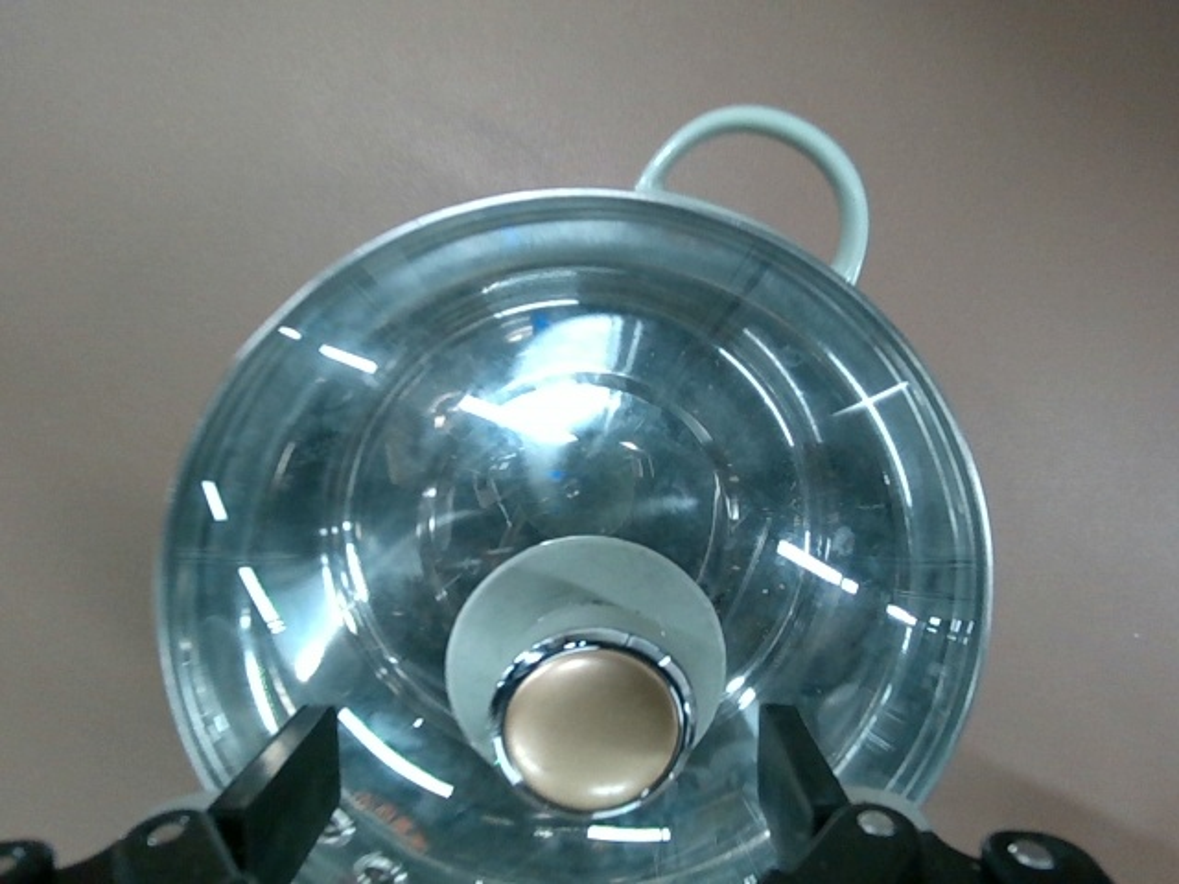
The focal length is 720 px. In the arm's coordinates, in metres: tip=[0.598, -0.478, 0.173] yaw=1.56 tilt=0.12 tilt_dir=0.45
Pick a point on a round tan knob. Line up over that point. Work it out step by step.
Round tan knob: pixel (590, 724)
Where the gripper would land: (550, 719)
Gap right in the image ≈ 0.009 m
Gap up in the image ≈ 0.007 m
Image right, in the arm's axes = (cos(yaw), sin(yaw)) = (cos(1.56), sin(1.56)) = (0.011, 1.000)
Image up, in the arm's axes = (-sin(yaw), cos(yaw)) = (-1.000, 0.011)
Move = gap right · image right + gap up · image up = 0.009 · (0.011, 1.000) + 0.007 · (-1.000, 0.011) = (-0.007, 0.009) m
Goal = tip + move = (0.598, -0.478) + (-0.007, 0.009) = (0.591, -0.469) m
Distance to move = √((-0.007)² + 0.009²) = 0.011 m
Lined up already (within 0.02 m)? 0.011 < 0.02, so yes
